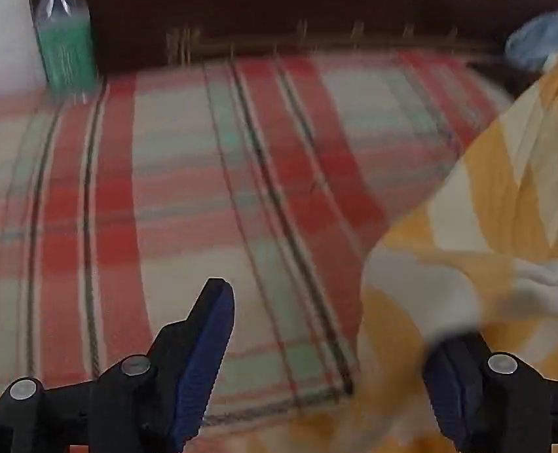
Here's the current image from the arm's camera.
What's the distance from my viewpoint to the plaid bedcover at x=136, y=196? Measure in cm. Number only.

30.0

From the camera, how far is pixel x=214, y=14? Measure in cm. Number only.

39.6

